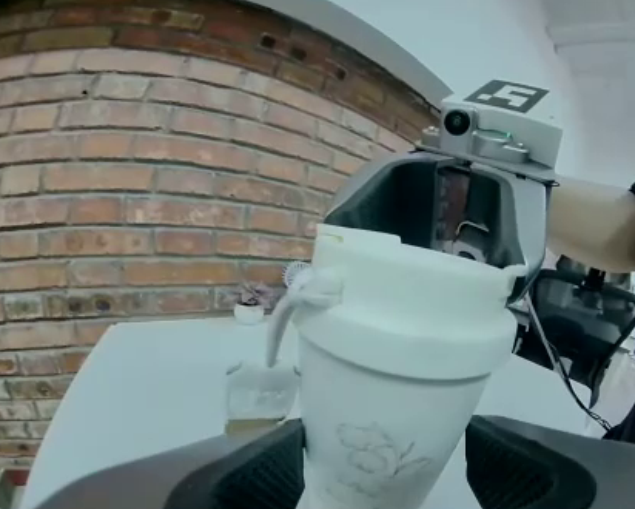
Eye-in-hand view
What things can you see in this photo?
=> I can see a white cup with a lid, a white table, a small potted plant, a clear container, a brick wall and parts of robotic grippers.
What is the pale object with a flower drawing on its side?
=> It looks like a white cup or tumbler with a lid.
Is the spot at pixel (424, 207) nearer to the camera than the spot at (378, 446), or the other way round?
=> the spot at (378, 446)
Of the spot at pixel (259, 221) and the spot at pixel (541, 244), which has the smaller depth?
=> The spot at pixel (541, 244) is closer to the camera.
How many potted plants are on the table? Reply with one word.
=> One
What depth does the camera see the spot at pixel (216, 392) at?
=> 26.0 cm.
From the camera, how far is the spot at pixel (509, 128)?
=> 12.0 cm from the camera.
